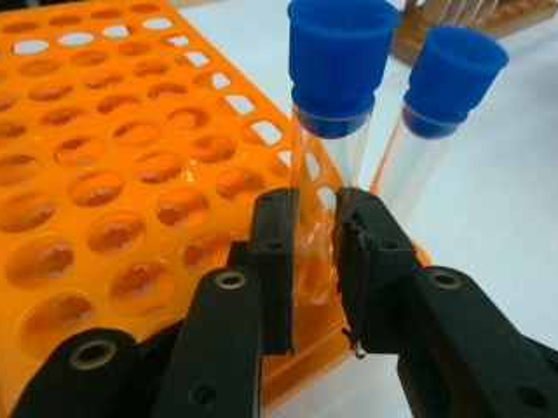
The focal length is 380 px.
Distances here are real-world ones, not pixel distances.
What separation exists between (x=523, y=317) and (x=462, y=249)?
4.0cm

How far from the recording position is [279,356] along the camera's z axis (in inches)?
3.42

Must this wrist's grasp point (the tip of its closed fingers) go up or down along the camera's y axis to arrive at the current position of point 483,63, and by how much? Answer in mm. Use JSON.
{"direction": "up", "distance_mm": 36}

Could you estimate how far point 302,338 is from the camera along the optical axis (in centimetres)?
9.0

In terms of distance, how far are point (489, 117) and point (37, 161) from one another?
27.9 centimetres

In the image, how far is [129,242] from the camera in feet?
0.400

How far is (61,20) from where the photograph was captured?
21.4 centimetres

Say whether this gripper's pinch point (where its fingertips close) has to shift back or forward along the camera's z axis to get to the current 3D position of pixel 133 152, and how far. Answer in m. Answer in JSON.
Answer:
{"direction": "forward", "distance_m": 0.032}

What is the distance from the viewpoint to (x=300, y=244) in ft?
0.283

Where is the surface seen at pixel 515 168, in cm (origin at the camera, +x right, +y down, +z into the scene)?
(14.9, -2.6, 23.7)

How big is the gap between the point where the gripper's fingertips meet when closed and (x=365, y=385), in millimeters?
71

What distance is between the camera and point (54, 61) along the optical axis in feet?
0.603

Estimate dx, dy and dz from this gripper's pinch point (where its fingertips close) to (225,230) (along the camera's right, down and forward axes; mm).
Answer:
(-27, 0, 12)

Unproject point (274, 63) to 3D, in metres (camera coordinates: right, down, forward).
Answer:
(-0.003, -0.113, 0.295)

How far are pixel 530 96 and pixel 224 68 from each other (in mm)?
249

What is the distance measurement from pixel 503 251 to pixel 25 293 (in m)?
0.205

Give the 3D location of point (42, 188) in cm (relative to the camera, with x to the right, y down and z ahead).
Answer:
(-8.2, -0.7, 13.0)

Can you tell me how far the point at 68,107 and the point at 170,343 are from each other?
0.134 meters

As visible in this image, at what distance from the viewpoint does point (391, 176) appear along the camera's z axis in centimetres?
9.4

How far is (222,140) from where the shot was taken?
0.513 feet

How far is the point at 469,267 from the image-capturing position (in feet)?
0.603

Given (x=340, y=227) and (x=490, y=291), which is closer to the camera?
(x=340, y=227)

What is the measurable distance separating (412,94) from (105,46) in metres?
0.176

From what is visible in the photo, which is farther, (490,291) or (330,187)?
(490,291)

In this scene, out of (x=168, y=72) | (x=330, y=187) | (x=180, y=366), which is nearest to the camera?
(x=180, y=366)

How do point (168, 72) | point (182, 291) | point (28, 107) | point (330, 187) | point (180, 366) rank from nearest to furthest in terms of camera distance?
1. point (180, 366)
2. point (330, 187)
3. point (182, 291)
4. point (28, 107)
5. point (168, 72)

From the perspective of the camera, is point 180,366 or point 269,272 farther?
point 269,272
